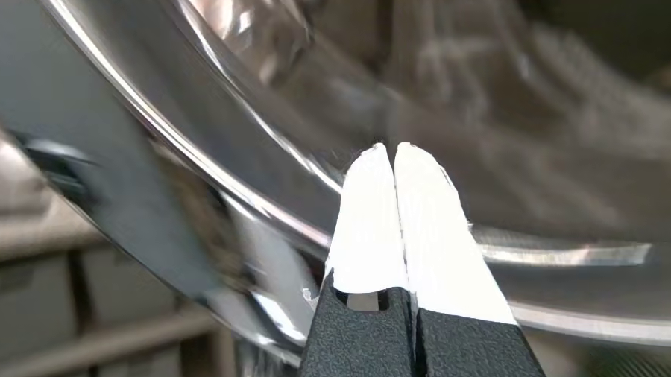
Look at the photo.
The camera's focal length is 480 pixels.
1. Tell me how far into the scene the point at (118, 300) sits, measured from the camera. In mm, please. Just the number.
1559
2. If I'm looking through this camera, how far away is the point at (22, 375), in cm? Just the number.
146.4
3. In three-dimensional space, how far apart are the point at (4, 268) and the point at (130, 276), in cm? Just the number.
32.8
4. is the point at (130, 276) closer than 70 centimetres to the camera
nope
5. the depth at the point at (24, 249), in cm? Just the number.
133.4
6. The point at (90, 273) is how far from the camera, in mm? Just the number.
1490
